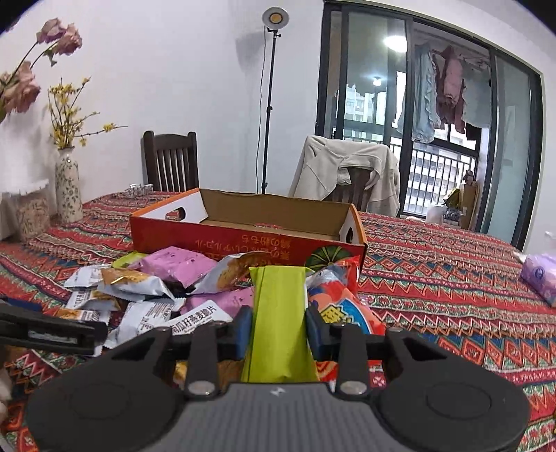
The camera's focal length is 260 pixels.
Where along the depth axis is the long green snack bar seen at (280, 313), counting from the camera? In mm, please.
124 millimetres, roughly.
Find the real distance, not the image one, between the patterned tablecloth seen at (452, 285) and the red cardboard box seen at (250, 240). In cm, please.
The distance is about 32.2 centimetres.
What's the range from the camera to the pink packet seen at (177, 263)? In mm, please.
Around 268 millimetres.
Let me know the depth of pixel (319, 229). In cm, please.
Around 50.8 centimetres.
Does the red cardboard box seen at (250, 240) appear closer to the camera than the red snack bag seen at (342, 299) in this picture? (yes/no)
no
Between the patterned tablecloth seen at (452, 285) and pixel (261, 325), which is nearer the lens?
pixel (261, 325)
